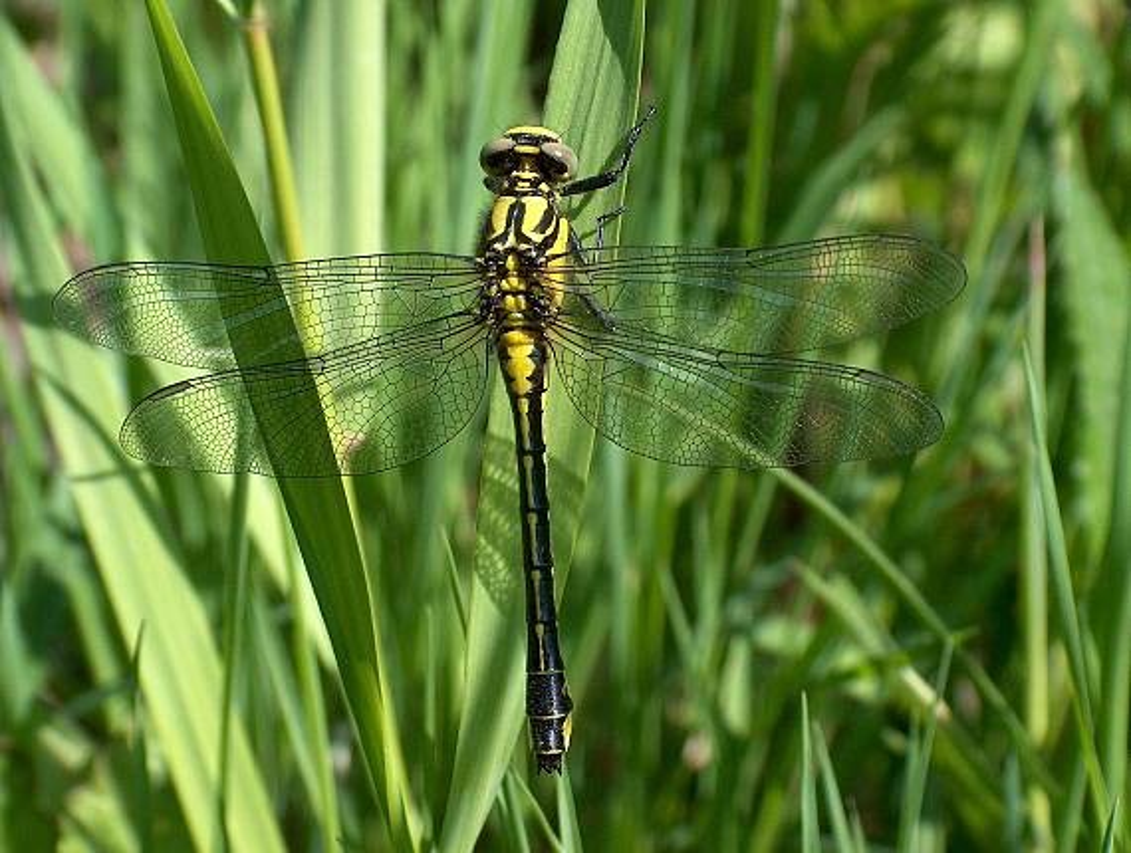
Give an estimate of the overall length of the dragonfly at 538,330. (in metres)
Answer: 0.068 m
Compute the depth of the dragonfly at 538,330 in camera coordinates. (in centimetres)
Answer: 16.8 cm
